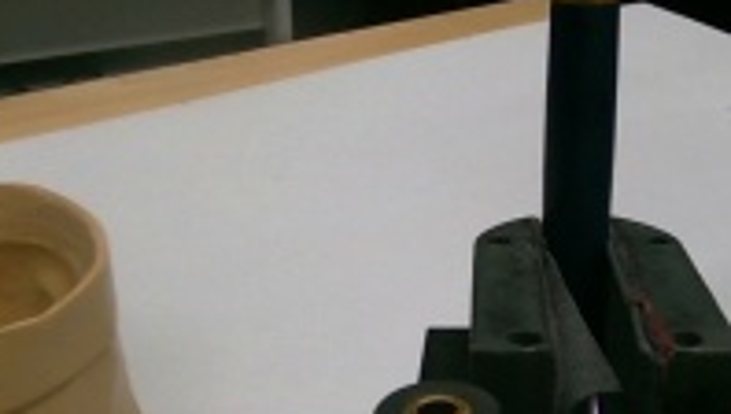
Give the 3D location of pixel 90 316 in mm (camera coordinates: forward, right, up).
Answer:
(184, -58, -24)

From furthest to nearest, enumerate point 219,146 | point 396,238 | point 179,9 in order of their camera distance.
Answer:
point 179,9, point 219,146, point 396,238

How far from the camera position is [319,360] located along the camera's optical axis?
0.890 ft

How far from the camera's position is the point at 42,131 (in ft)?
1.483

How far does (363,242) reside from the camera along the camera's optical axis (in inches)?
13.11

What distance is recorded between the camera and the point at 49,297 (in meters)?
0.222

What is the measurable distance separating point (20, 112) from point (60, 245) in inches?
11.50

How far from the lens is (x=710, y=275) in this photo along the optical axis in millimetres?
311

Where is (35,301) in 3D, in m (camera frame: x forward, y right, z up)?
(0.225, -0.085, -0.025)

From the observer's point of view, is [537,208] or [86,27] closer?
[537,208]

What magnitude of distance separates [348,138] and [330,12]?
1.907 meters

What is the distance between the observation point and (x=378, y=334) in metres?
0.282

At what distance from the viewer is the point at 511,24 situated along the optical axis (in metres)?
0.643

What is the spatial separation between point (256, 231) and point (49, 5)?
1.514 meters

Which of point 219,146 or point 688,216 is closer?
point 688,216

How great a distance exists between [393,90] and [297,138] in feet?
0.265

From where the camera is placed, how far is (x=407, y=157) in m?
0.397
